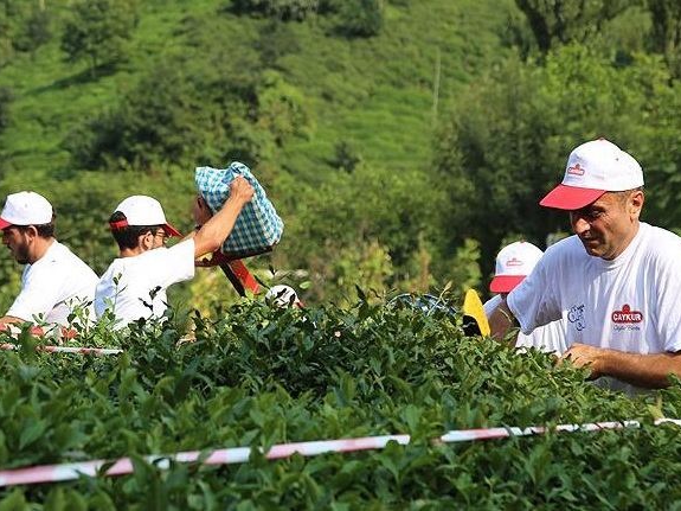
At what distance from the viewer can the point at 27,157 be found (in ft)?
220

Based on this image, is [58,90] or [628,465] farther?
[58,90]

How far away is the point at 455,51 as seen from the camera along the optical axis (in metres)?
76.0

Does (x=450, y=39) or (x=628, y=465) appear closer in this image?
(x=628, y=465)

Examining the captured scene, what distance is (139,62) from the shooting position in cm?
7897

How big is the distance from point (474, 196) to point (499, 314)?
30.2 metres

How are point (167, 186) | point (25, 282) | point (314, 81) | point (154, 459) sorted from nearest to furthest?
point (154, 459) < point (25, 282) < point (167, 186) < point (314, 81)

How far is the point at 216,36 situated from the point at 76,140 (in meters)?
16.8

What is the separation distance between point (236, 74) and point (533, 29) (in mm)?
20805

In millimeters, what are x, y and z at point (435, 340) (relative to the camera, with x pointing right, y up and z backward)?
(300, -270, -4075)

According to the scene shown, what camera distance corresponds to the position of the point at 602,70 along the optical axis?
45326mm

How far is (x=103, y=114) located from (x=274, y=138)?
8.81 metres

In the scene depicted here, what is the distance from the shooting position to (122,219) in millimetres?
6976

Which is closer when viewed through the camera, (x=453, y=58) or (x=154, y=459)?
(x=154, y=459)

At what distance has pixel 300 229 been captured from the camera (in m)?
34.4

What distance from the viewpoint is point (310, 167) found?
2526 inches

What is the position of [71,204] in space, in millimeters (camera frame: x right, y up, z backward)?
(-6880, 1303, -33026)

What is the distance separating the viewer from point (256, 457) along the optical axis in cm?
284

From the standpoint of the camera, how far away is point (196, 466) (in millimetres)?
2791

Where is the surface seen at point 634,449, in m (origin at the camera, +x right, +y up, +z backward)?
(0.77, -0.51, -3.37)

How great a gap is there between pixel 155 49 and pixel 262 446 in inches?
3086

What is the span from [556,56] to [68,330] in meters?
46.0

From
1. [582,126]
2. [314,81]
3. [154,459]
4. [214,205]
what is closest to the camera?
[154,459]
